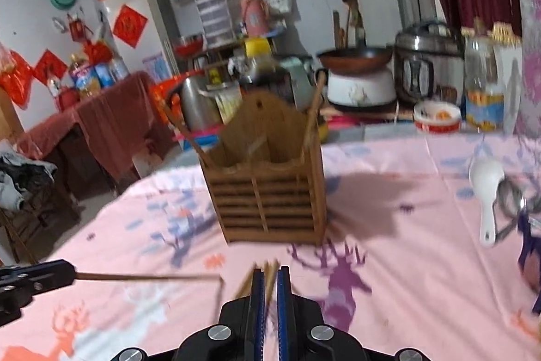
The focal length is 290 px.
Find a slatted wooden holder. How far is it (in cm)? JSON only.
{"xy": [262, 171], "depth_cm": 33.6}
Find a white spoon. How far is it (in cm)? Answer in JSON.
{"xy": [485, 173], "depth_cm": 36.8}
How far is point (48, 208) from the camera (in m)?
1.68
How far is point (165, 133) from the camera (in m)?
2.21
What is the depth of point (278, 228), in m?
0.37
